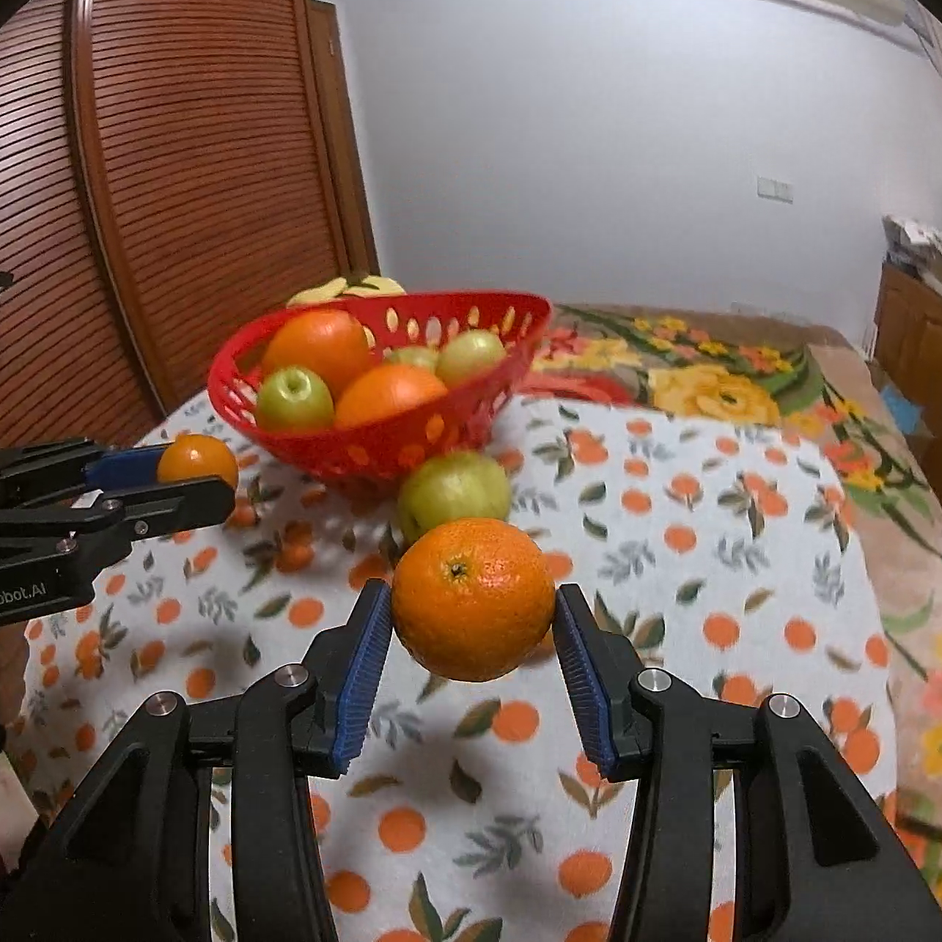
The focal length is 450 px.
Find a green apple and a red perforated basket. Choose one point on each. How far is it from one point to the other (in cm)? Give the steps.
Green apple: pixel (452, 487), depth: about 23.1 cm
Red perforated basket: pixel (366, 460), depth: about 24.1 cm
Gap in the image plane: about 4.9 cm
Depth gap = 24.1 - 23.1 = 1.0 cm
Distance = sqrt(gap in the image plane^2 + depth gap^2) = sqrt(4.9^2 + 1.0^2) = 5.0 cm
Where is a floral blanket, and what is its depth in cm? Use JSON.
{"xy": [729, 367], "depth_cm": 96.7}
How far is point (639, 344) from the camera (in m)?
1.103
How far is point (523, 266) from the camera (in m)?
2.012
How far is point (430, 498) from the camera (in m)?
0.231
